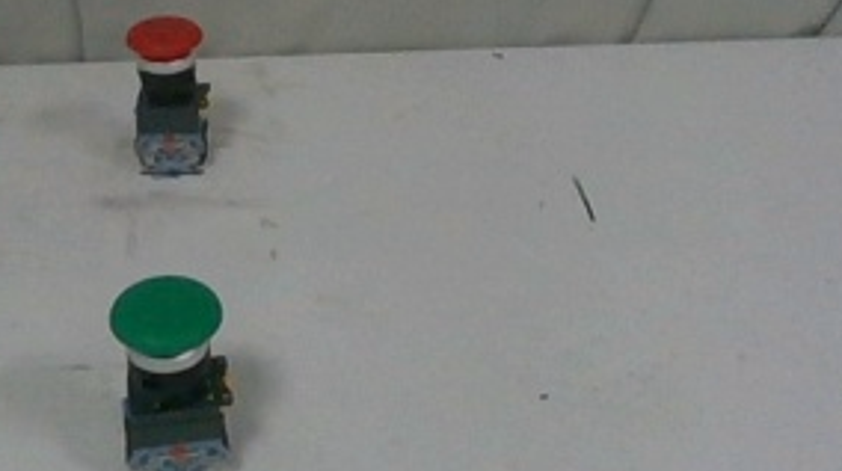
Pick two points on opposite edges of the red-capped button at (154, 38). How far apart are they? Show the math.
True size ≈ 3.7 cm
Opposite edges: (128, 38), (203, 38)
Size in the image = 203 − 128 = 75 px
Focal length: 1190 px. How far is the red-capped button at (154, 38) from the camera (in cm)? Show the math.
Distance = focal length × true size / size in the image = 1190 × 3.7 / 75 = 58.7 cm
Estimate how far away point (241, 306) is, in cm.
52.3
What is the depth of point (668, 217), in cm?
57.0
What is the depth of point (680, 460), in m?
0.438
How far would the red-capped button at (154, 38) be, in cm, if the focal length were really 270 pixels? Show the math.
Distance = focal length × true size / size in the image = 270 × 3.7 / 75 = 13.3 cm
